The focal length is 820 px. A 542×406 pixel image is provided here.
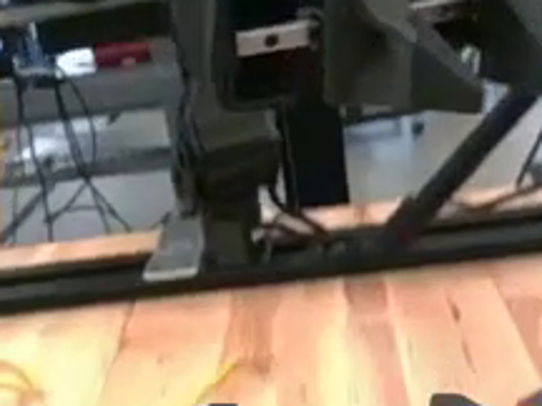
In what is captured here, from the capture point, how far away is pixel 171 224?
836 millimetres

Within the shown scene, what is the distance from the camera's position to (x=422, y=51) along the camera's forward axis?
12.32 inches

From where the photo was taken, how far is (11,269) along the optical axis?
0.810 metres

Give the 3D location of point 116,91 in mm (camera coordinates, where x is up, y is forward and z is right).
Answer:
(291, 2203, -410)

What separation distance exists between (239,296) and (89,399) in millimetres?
179

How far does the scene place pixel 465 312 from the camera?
0.631 metres

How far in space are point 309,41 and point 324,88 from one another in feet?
0.068

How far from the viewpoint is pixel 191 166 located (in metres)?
0.690

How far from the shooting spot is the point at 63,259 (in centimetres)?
85.5

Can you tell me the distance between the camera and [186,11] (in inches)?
26.68

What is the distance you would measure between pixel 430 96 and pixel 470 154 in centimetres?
38.0

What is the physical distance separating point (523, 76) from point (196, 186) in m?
0.405

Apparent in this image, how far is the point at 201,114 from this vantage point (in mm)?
672

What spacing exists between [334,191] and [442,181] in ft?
1.430

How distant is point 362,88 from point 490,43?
0.191 ft

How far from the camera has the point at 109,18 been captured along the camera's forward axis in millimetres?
1037

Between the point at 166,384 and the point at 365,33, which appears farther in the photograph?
the point at 166,384

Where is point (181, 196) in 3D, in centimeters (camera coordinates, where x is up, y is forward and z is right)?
(0.4, 74.4, -8.1)

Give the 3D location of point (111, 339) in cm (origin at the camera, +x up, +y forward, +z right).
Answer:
(-11.4, 66.8, -13.3)
